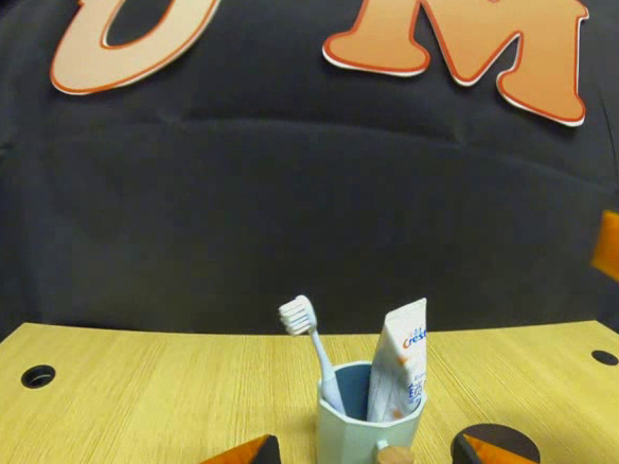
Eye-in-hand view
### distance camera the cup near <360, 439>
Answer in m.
0.179 m

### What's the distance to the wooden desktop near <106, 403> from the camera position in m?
0.289 m

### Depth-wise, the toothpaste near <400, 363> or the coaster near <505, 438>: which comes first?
the toothpaste

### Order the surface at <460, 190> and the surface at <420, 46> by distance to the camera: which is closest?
the surface at <420, 46>

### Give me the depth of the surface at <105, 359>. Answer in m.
0.374 m

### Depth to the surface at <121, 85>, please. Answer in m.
0.340 m

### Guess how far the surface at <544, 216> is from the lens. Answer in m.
0.413 m

